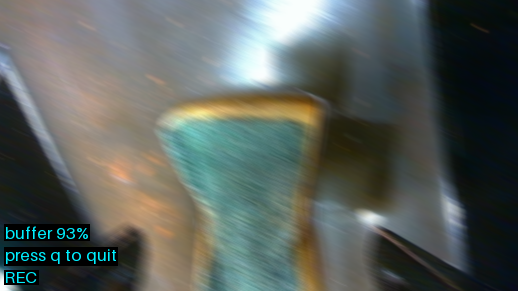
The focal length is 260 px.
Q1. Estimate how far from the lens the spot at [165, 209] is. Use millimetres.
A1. About 130mm.

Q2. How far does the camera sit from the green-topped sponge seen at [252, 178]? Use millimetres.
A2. About 90mm.

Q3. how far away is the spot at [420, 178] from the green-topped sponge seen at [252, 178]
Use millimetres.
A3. About 70mm.

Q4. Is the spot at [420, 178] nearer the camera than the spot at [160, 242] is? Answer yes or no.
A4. Yes.

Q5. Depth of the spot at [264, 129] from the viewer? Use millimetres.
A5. About 84mm.

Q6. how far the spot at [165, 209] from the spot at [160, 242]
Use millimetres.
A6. About 21mm.

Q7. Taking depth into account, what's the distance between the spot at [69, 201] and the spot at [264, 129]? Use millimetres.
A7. About 112mm.

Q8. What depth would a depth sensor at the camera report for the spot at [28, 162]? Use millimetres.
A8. About 119mm.

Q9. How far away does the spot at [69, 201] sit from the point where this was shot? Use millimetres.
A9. About 131mm.

